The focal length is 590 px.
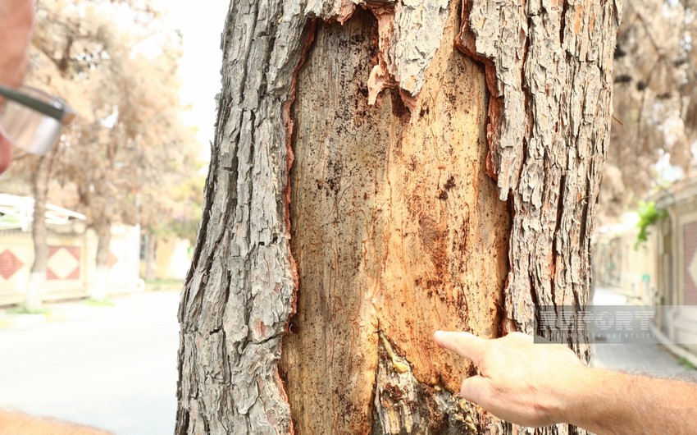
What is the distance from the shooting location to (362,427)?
1669 mm

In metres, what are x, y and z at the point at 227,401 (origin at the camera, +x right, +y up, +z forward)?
(-0.34, -0.52, 1.67)

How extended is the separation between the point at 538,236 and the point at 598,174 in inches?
13.2

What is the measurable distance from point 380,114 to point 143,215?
78.7 feet

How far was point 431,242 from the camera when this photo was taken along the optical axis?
5.38ft

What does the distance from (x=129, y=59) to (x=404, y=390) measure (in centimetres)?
1774

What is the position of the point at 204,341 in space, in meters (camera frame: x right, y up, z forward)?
(-0.42, -0.36, 1.70)

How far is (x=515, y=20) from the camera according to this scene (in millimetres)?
1643

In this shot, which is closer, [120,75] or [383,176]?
[383,176]

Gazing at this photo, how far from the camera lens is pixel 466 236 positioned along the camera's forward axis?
166cm

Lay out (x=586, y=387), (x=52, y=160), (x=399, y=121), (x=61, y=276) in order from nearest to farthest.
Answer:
(x=586, y=387) < (x=399, y=121) < (x=52, y=160) < (x=61, y=276)

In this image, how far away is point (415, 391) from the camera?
5.39 feet

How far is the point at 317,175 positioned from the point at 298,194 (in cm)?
8

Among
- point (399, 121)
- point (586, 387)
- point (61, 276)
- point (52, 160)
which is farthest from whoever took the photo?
point (61, 276)

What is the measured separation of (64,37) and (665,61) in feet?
49.5

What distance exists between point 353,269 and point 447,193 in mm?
340

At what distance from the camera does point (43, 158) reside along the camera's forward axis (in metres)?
16.1

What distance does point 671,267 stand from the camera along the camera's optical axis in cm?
1617

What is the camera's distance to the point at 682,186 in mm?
14078

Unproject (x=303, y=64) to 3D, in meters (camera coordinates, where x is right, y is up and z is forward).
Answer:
(-0.13, 0.44, 1.69)

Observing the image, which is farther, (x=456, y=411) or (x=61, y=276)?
(x=61, y=276)

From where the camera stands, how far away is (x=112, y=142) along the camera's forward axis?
18.8 metres

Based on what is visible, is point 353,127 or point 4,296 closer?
point 353,127
